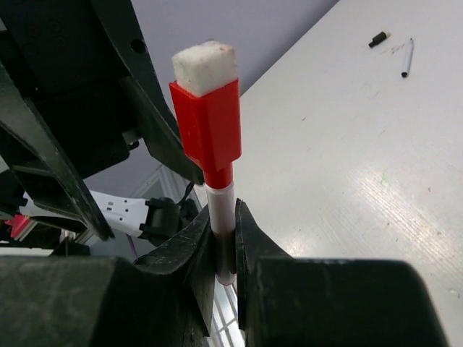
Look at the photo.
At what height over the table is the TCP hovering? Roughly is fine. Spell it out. fourteen inches
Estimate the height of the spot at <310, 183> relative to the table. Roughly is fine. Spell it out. zero inches
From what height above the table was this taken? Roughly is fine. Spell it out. eighteen inches
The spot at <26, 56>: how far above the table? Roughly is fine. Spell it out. eighteen inches
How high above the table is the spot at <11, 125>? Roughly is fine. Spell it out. seventeen inches
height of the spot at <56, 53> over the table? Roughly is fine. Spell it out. seventeen inches
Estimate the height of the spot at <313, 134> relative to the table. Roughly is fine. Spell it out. zero inches
